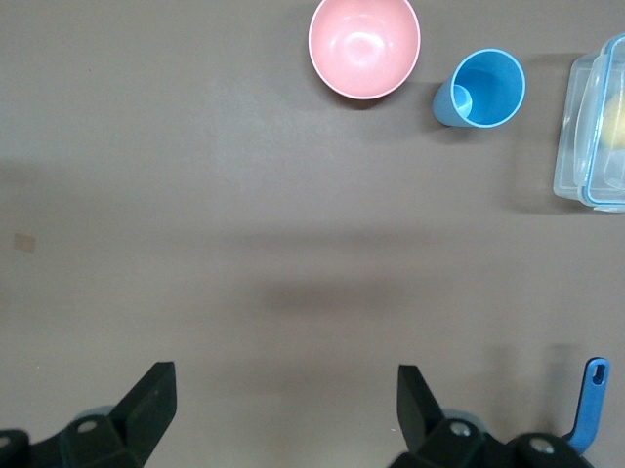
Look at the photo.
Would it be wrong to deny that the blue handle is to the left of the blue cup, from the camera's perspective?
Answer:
No
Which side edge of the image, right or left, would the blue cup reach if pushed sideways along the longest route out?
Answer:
Left
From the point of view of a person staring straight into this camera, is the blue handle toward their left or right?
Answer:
Left
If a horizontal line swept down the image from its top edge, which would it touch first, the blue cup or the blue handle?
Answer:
The blue cup
